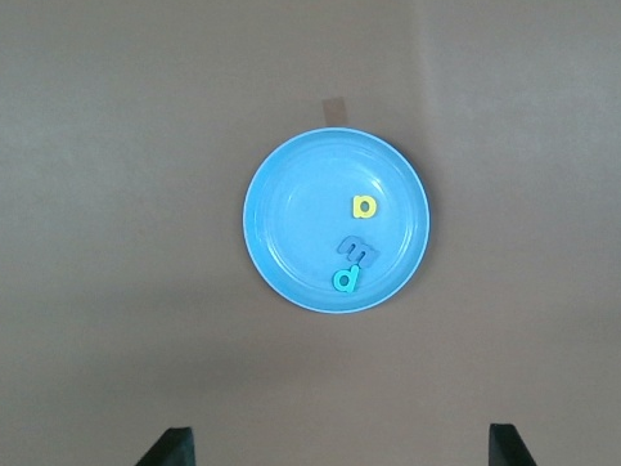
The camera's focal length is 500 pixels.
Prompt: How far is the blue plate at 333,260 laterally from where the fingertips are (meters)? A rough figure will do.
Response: left: 0.04

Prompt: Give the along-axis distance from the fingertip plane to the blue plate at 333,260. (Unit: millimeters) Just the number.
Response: 390

